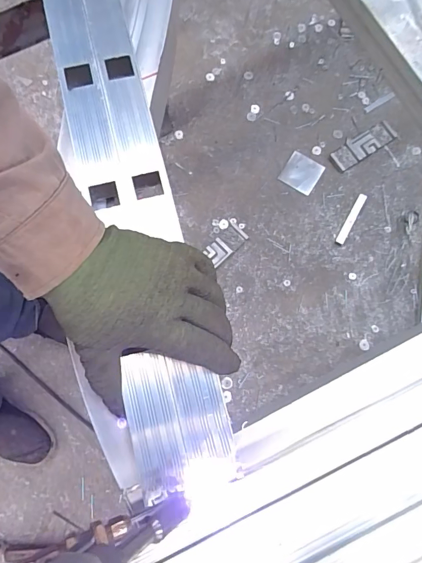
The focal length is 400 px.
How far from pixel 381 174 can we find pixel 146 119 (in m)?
0.916

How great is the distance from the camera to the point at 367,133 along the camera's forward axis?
3.746 ft

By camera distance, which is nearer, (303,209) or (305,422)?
(305,422)

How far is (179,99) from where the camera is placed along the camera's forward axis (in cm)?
118.2

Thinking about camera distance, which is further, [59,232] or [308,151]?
[308,151]

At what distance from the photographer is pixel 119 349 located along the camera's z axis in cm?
30.5

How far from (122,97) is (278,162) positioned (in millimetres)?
800

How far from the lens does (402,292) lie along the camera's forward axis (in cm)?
102.4

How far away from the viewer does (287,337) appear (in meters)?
1.007

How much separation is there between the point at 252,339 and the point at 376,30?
2.264 ft

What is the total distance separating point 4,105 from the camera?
25.8 centimetres

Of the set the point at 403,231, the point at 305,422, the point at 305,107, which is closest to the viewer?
the point at 305,422

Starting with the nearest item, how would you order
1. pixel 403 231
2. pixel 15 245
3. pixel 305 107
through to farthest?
pixel 15 245 → pixel 403 231 → pixel 305 107

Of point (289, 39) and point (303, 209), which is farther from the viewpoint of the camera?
point (289, 39)

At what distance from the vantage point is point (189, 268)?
320 mm

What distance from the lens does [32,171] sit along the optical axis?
0.264 meters

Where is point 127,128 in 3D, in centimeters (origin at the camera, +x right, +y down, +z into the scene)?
(-8.3, -15.2, 39.4)

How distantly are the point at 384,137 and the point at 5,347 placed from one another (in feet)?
3.860

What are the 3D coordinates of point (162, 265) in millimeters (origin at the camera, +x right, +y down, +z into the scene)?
(-38, -12, 308)

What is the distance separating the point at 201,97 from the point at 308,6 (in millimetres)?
480

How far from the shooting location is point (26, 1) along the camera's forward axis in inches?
25.66

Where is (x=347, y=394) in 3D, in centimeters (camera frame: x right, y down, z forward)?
(12.1, 10.0, 35.0)

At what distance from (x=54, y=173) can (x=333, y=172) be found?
98.8 centimetres
